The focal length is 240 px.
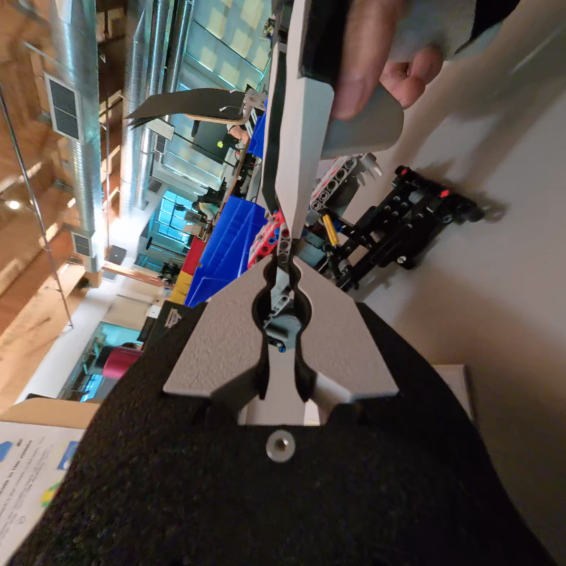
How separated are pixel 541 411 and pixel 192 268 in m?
2.19

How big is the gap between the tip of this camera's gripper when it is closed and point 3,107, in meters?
3.84

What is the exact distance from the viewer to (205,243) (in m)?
2.22

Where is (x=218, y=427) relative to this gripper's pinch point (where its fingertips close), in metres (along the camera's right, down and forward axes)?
(-0.015, 0.048, -0.097)

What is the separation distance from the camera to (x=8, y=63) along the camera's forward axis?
280.9 centimetres

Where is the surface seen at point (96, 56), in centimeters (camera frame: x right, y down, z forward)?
(-219.7, -266.9, 279.8)

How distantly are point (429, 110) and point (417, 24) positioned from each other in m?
0.11

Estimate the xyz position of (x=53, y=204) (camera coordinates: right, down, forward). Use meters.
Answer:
(-4.121, -1.407, 4.270)

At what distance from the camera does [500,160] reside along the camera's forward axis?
5.26 inches

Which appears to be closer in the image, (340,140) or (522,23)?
(340,140)

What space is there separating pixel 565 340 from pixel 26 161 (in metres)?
4.93

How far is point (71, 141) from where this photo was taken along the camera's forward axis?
10.941 feet

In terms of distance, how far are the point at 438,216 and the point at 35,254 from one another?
6777 millimetres

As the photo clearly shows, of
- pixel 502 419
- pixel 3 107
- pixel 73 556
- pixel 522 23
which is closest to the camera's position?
pixel 73 556

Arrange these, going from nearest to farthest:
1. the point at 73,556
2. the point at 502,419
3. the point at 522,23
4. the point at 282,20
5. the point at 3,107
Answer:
the point at 73,556, the point at 502,419, the point at 282,20, the point at 522,23, the point at 3,107

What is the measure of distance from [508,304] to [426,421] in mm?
87

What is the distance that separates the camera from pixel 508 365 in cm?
10.0

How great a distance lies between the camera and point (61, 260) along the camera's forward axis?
4.98m

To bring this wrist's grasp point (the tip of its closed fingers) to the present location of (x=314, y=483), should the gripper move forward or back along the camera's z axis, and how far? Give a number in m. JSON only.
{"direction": "back", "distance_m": 0.108}

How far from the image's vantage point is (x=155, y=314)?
216.4 cm

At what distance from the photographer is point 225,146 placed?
4.79 meters

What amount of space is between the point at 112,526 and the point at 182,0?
7.82m

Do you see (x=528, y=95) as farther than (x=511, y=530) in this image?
Yes

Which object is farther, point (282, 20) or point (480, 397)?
point (282, 20)

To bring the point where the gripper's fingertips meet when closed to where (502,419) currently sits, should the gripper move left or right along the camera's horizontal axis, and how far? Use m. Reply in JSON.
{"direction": "right", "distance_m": 0.089}

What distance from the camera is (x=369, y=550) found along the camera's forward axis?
3.8 cm

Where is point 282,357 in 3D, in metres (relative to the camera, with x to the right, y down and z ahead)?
(-0.001, 0.086, 0.274)
